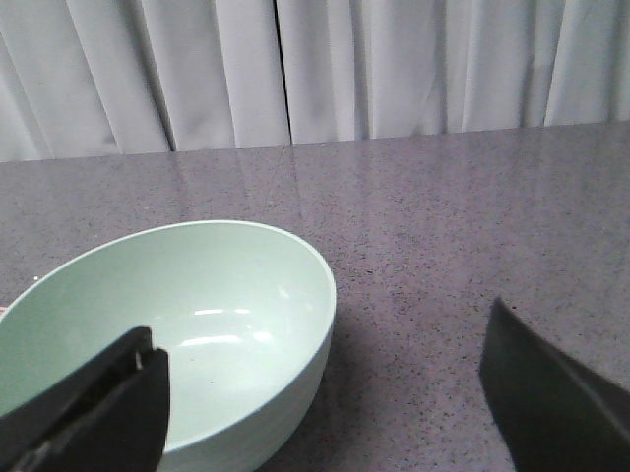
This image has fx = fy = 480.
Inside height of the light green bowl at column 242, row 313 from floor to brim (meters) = 0.09
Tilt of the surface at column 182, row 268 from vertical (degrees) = 13
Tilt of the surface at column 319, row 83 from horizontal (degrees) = 88
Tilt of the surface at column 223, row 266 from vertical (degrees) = 13
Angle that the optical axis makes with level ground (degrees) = 31
